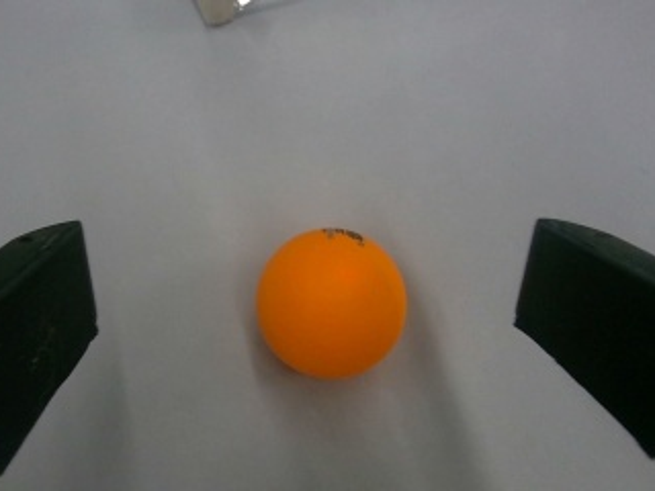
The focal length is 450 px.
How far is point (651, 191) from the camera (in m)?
0.147
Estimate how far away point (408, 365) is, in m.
0.133
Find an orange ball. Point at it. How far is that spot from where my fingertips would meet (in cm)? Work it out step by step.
Where the fingertips would meet: pixel (308, 279), depth ≈ 11.2 cm
Orange ball: pixel (330, 293), depth ≈ 10.6 cm
Forward = object depth - fingertip depth = 10.6 - 11.2 = -0.6 cm
Right of the fingertips ≈ 0.5 cm
Down from the fingertips ≈ 0.3 cm
Straight-line distance = √(forward² + right² + down²) = √((-0.6)² + 0.5² + 0.3²) = 0.8 cm
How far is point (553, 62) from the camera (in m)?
0.164
